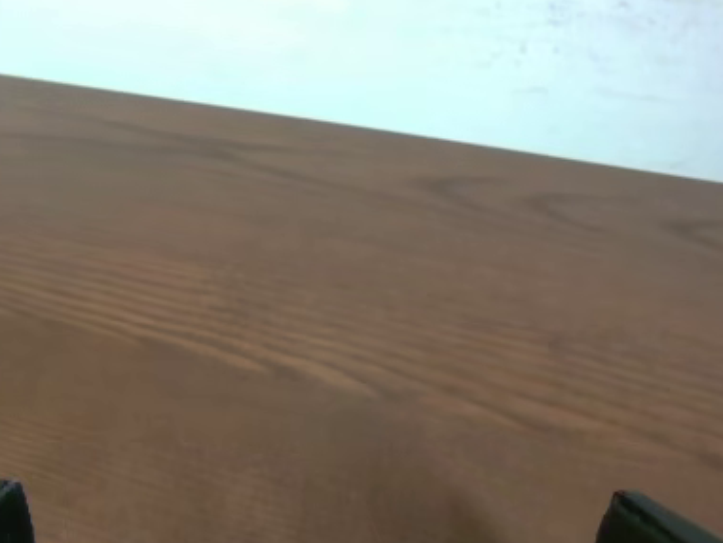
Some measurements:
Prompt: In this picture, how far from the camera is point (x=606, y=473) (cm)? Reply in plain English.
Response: Relative to the camera, point (x=606, y=473) sits at a depth of 30.1 cm.

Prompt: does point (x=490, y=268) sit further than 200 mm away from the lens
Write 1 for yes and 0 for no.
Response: 1

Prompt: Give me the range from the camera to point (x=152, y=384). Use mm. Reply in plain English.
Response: Point (x=152, y=384) sits 315 mm from the camera.

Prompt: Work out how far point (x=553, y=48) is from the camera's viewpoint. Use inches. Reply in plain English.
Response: Seen from the camera, point (x=553, y=48) lies at a depth of 22.9 in.

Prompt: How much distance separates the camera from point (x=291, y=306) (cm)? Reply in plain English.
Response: Point (x=291, y=306) has a depth from the camera of 37.9 cm.

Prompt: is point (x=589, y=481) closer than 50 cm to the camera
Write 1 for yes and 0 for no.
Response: 1

